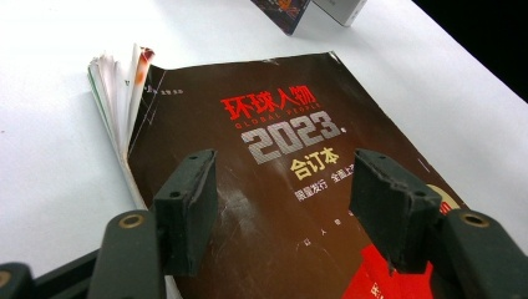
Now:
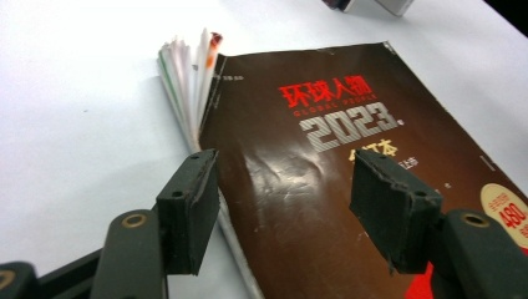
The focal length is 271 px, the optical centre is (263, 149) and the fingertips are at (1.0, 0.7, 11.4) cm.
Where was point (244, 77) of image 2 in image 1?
[184, 91]
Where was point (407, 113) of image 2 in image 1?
[350, 121]
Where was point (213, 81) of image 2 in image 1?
[147, 96]
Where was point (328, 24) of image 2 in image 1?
[275, 35]
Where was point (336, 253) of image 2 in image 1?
[274, 265]
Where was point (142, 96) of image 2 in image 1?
[71, 113]
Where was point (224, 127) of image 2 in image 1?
[159, 143]
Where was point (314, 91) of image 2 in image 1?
[257, 102]
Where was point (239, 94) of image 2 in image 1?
[178, 108]
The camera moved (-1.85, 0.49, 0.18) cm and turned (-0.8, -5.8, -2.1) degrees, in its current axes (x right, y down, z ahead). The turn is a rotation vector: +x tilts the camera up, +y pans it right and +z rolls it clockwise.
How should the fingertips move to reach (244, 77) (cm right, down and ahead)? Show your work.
Same point in image 1: (184, 91)
Lens distortion: small
With the camera's turn undone = (184, 91) rotated by (0.8, 5.8, 2.1) degrees = (215, 86)
Shift in x = 215 - 244 = -29 px
Pixels from centre = 215 - 263 = -48 px
Depth = (focal length * move right - pixels from centre * move ahead) / shift = (271 * (-1.85) - (-48) * 0.18) / (-29) = (-501.35 - (-8.64)) / (-29) = -492.71 / (-29) = 17.0 cm
Right of the camera = (x - centre x) * depth / focal length = (244 - 263) * 17.0 / 271 = -1.2 cm
Down from the camera = (y - centre y) * depth / focal length = (77 - 149) * 17.0 / 271 = -4.5 cm
Offset = (right, down, depth) - fingertips = (-1.2, -4.5, 17.0) - (1.0, 0.7, 11.4) = (-2.2, -5.2, 5.6) cm
Is that point where the fingertips would close? no
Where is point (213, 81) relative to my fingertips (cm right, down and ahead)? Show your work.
Same point in image 1: (147, 96)
Lens distortion: small
With the camera's turn undone = (147, 96) rotated by (0.8, 5.8, 2.1) degrees = (180, 90)
Shift in x = 180 - 213 = -33 px
Pixels from centre = 180 - 263 = -83 px
Depth = (focal length * move right - pixels from centre * move ahead) / shift = (271 * (-1.85) - (-83) * 0.18) / (-33) = (-501.35 - (-14.94)) / (-33) = -486.41 / (-33) = 14.7 cm
Right of the camera = (x - centre x) * depth / focal length = (213 - 263) * 14.7 / 271 = -2.7 cm
Down from the camera = (y - centre y) * depth / focal length = (81 - 149) * 14.7 / 271 = -3.7 cm
Offset = (right, down, depth) - fingertips = (-2.7, -3.7, 14.7) - (1.0, 0.7, 11.4) = (-3.7, -4.4, 3.3) cm
Is that point where the fingertips would close? no
